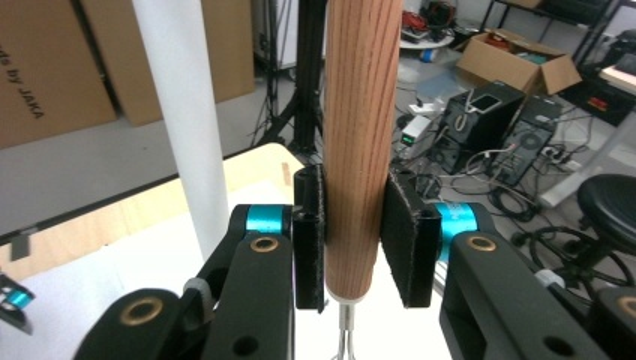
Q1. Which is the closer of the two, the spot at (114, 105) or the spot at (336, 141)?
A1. the spot at (336, 141)

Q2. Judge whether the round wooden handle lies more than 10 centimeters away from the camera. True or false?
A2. false

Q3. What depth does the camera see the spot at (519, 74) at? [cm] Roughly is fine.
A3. 195 centimeters

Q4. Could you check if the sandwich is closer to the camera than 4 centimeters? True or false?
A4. not found

